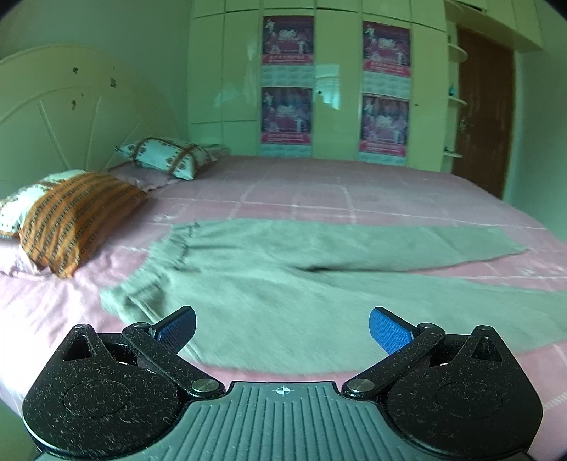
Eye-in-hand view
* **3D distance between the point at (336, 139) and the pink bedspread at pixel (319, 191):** 1.35m.
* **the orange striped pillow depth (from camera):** 0.45m.
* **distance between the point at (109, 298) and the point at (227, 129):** 1.99m.
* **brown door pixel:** (486, 117)
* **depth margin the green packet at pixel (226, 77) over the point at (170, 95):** No green packet in this image.
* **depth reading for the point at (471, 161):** 2.23m.
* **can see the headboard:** YES.
